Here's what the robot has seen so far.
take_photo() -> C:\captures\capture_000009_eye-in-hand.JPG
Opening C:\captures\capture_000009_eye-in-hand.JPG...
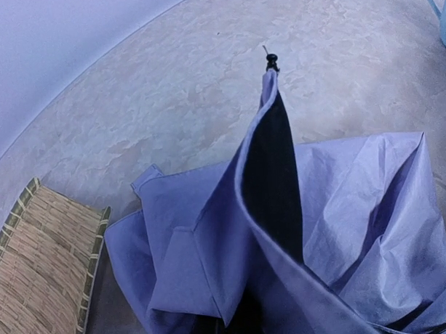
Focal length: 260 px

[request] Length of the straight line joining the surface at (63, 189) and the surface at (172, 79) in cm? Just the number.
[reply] 18.1
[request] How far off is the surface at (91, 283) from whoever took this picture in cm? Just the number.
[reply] 15.9
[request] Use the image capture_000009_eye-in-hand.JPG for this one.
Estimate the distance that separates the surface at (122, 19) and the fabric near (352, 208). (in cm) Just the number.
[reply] 45.4
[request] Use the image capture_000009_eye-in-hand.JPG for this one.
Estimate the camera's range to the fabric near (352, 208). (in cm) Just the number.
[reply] 17.1
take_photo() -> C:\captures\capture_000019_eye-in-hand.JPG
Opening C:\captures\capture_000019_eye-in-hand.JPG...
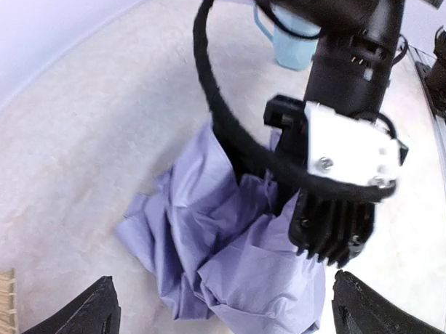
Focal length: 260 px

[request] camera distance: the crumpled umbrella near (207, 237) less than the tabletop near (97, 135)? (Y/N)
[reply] Y
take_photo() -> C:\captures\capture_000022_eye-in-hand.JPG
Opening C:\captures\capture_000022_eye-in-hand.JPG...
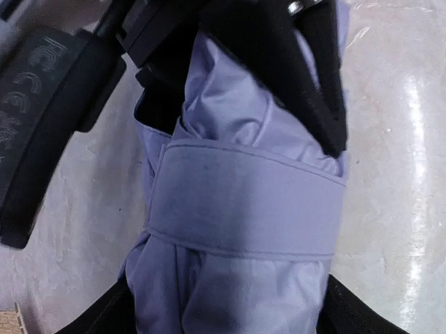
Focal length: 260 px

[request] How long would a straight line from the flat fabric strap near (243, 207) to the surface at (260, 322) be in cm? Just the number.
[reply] 3.3
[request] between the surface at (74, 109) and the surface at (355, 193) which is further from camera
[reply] surface at (355, 193)
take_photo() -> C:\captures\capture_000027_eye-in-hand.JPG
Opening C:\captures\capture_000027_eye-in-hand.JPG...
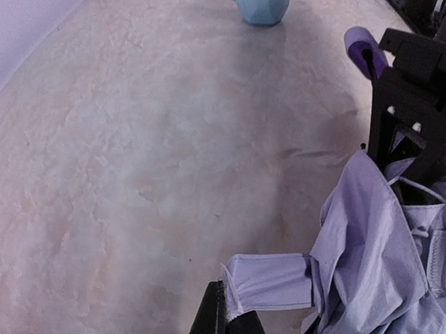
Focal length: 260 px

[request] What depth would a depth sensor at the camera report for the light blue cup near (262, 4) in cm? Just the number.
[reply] 28.3
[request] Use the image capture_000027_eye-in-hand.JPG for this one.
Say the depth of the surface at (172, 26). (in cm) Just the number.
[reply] 34.0
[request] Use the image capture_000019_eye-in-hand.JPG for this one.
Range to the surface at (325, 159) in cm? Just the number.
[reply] 10.2
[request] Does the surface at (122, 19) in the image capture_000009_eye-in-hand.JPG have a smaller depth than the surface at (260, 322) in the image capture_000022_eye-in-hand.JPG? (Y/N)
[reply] N
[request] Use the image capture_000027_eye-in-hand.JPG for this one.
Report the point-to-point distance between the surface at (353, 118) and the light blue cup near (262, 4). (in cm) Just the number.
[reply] 18.9
